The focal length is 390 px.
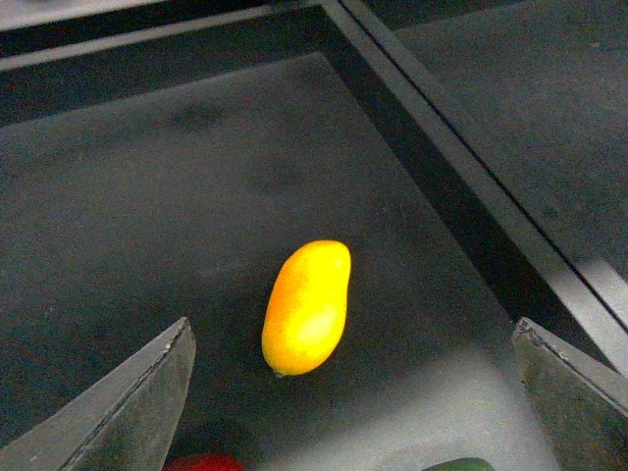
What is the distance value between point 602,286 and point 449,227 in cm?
14.3

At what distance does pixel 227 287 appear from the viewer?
0.359m

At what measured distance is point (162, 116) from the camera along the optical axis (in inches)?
19.93

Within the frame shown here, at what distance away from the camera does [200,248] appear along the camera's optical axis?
0.387m

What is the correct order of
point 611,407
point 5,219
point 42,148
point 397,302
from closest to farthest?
point 611,407
point 397,302
point 5,219
point 42,148

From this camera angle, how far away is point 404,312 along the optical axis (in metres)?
0.346

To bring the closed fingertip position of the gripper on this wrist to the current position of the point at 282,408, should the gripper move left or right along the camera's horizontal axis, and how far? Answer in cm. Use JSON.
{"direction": "left", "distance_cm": 3.3}

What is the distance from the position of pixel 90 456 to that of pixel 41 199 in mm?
462

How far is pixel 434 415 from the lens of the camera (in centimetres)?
29.8

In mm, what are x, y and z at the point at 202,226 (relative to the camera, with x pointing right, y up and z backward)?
(-115, 14, -403)

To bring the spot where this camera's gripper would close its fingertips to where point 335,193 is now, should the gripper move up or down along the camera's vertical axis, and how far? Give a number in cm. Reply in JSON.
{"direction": "up", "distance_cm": 7.3}

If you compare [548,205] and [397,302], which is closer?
[548,205]

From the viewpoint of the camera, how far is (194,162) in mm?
457

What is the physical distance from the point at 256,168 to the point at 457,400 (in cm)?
31.0

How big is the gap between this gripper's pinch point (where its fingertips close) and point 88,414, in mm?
58

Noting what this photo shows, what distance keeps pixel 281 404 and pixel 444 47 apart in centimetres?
52.2

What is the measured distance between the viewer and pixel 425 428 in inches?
11.51

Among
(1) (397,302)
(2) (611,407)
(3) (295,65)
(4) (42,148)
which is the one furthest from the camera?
(3) (295,65)

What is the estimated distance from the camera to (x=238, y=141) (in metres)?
0.474

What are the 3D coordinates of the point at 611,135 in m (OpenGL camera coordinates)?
(0.343, 0.120, -0.447)

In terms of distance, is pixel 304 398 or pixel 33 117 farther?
pixel 33 117

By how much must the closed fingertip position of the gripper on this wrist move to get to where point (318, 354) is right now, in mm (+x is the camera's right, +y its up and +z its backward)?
(-5, -61, -185)

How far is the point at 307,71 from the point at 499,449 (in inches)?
19.51

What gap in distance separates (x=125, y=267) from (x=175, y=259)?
48 millimetres

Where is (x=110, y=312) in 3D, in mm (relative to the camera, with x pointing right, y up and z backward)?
(-184, -65, -350)

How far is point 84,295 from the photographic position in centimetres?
36.0

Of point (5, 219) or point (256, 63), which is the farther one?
point (256, 63)
